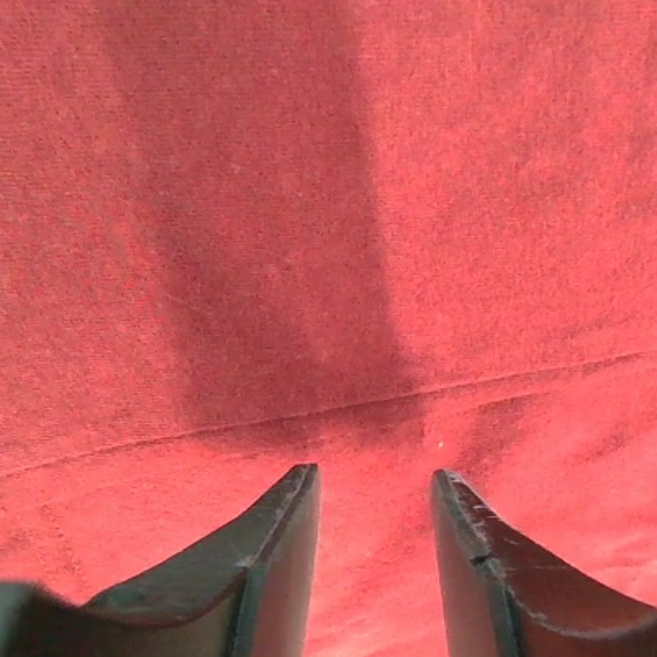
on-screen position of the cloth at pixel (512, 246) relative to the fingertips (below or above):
above
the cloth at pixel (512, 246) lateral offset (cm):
2.9 to the right
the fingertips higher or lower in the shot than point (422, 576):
higher
